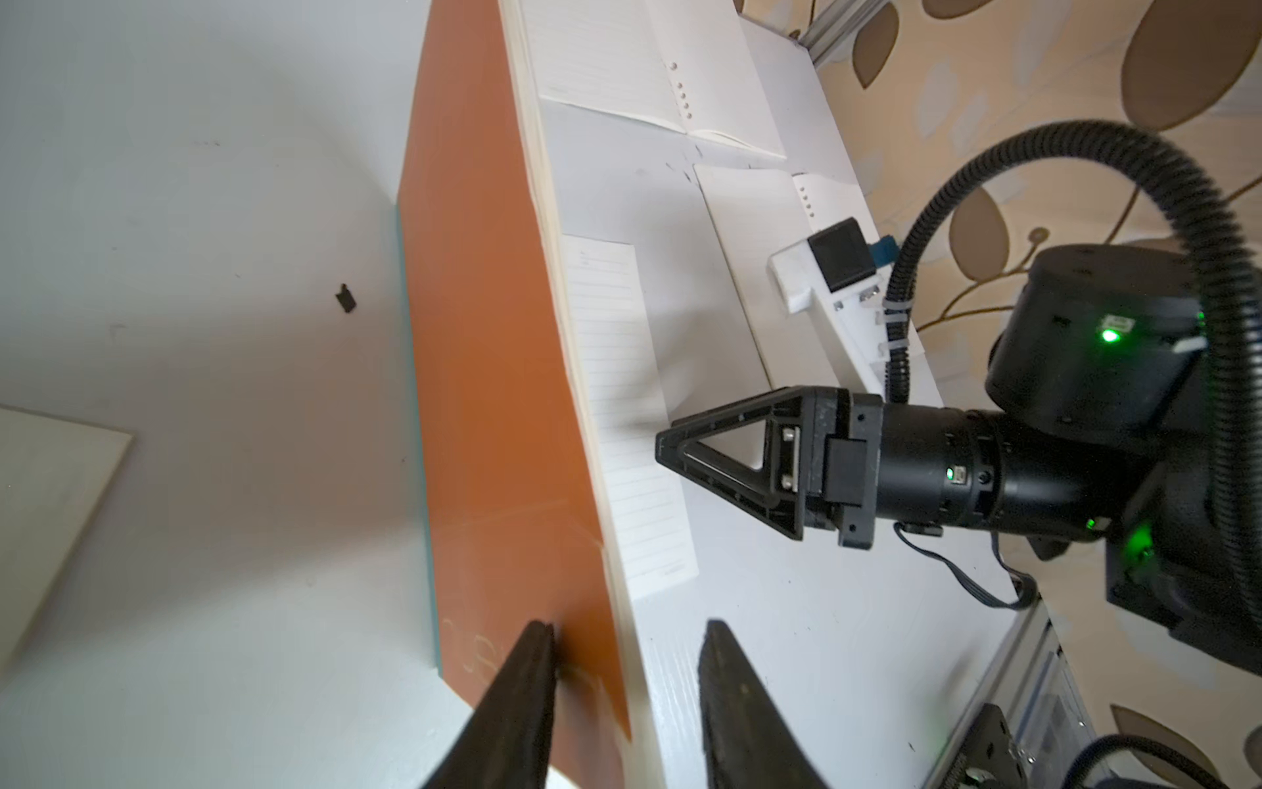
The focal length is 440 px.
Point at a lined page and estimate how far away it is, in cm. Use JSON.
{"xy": [602, 277], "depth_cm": 29.2}
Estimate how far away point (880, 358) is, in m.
0.232
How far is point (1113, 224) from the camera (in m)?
0.447
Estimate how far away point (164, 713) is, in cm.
14.4
